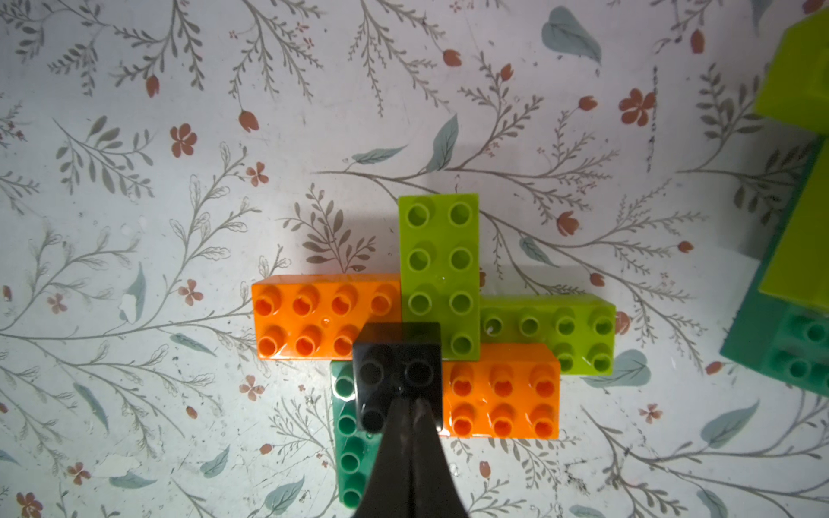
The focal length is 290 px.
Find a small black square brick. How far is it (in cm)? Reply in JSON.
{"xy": [398, 369], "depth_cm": 9.4}
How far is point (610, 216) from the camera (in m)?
0.148
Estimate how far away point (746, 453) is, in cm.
15.4
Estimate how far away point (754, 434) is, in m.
0.153
